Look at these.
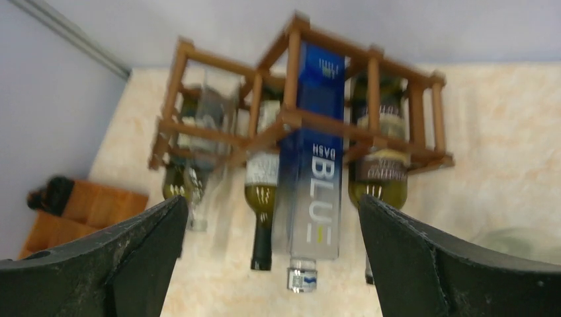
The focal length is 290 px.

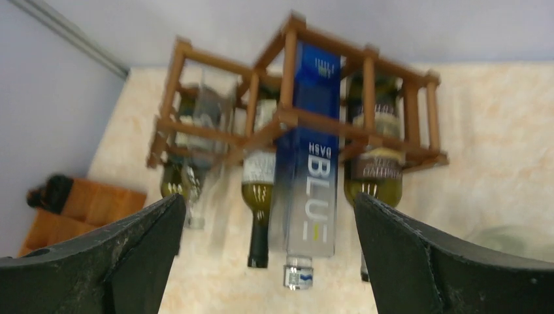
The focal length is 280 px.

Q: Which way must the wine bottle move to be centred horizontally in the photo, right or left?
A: left
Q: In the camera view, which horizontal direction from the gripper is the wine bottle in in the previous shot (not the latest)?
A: right
